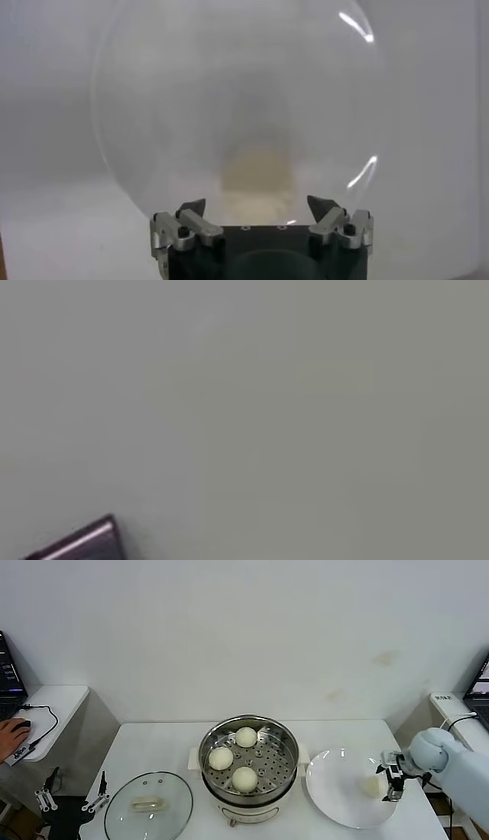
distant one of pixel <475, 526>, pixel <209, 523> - pixel <209, 523>
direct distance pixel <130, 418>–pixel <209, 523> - 167 millimeters
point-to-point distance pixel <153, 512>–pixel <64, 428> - 164 millimeters
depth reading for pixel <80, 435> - 840 millimeters
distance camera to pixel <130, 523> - 824 millimeters
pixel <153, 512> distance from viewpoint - 809 millimeters
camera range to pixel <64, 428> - 849 millimeters
